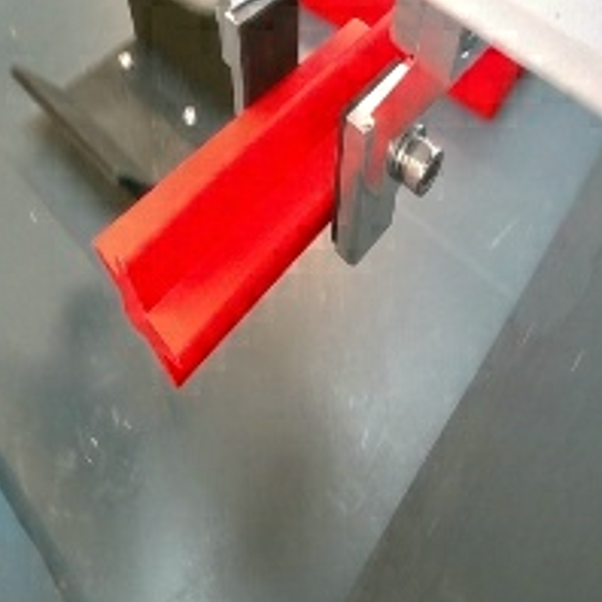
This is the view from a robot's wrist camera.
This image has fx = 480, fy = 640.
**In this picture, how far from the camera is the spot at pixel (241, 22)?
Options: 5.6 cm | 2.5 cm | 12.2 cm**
12.2 cm

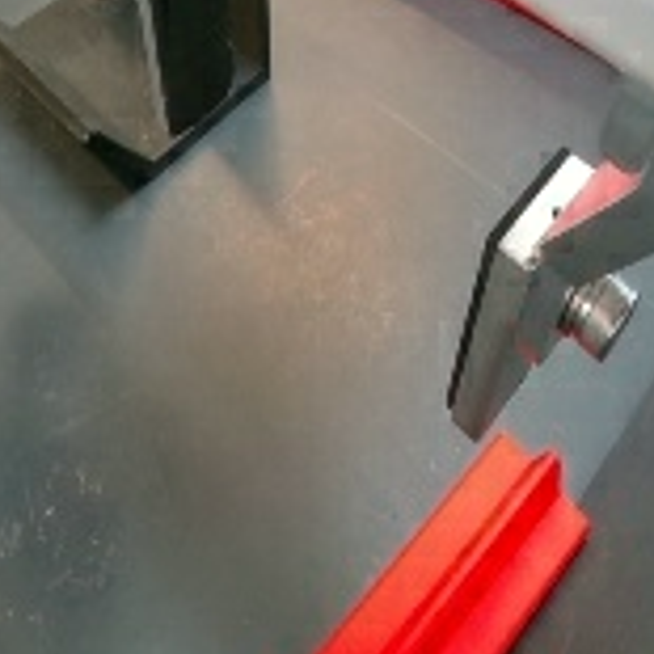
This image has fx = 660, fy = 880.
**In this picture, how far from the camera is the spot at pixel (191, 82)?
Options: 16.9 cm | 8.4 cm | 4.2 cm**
16.9 cm

